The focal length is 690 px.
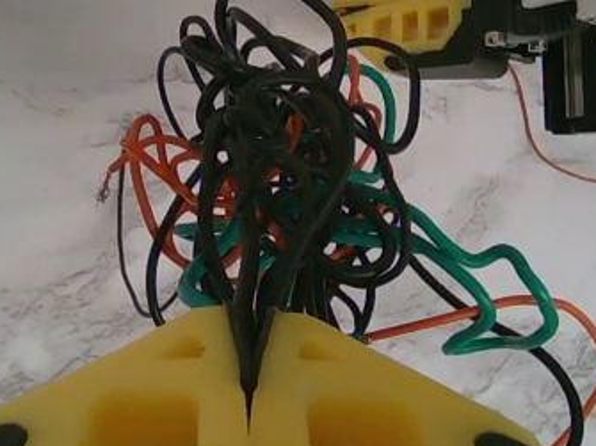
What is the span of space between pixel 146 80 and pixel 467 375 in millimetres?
209

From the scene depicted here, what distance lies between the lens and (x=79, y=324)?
0.279m

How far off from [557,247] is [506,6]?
239 mm

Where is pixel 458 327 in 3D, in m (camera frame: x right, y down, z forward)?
(0.077, 0.050, 0.354)

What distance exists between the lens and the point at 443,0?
9.13 inches

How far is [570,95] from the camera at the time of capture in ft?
0.734

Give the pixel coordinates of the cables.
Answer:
(283, 151)

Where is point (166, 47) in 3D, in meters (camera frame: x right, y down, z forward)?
(-0.058, -0.077, 0.295)

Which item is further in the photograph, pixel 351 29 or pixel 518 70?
pixel 518 70

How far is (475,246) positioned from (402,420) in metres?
0.297

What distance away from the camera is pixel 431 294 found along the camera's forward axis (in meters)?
0.349

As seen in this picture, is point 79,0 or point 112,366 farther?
point 79,0

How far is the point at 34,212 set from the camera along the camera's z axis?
0.271 m

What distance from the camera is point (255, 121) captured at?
124 millimetres

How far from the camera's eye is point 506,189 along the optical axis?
0.369 metres

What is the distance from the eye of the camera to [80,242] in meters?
0.279

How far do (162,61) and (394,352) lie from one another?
17.2 centimetres

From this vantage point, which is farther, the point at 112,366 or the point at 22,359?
the point at 22,359
